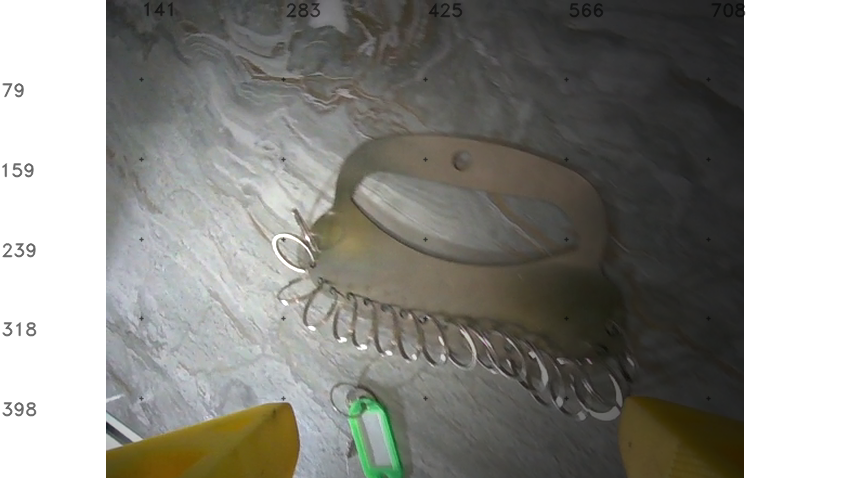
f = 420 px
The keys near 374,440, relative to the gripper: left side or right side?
left
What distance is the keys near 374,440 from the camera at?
21.0 cm
